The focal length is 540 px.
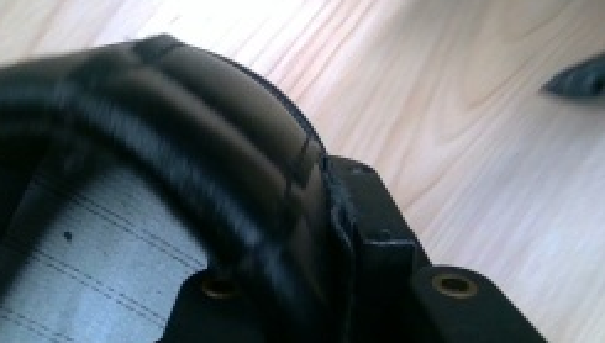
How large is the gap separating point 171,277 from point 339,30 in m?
0.099

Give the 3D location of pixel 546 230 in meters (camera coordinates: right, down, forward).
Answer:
(0.082, 0.020, 0.188)

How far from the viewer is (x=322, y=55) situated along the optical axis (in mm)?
182

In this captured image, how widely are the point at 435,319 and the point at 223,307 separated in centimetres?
2.8

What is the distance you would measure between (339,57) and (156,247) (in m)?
0.087

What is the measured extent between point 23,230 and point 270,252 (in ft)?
0.398

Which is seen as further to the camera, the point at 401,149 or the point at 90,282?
the point at 401,149

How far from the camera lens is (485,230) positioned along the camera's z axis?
184 mm

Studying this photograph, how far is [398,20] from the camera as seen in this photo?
0.188 m

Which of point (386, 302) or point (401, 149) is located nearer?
point (386, 302)

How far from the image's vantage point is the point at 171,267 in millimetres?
164

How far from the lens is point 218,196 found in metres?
0.075

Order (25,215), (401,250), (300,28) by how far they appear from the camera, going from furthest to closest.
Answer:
(300,28)
(25,215)
(401,250)

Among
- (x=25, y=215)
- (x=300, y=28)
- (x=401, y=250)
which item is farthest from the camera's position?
(x=300, y=28)

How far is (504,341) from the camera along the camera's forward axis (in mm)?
66

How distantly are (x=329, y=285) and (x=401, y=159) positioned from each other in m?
0.107

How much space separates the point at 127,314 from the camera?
16.3 cm

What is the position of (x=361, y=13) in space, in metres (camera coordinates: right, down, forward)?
(0.020, -0.053, 0.186)

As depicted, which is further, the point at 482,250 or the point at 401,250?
the point at 482,250

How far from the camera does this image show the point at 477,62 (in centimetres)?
19.1

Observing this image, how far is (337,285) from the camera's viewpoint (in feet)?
0.273

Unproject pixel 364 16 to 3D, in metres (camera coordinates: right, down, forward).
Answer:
(0.020, -0.053, 0.186)
